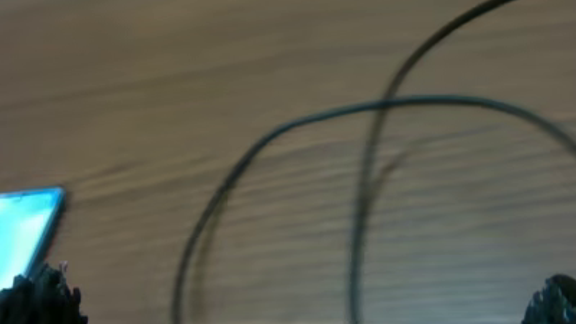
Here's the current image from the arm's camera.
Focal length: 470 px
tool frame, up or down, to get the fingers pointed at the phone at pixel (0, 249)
Down.

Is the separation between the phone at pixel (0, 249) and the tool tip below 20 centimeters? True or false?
False.

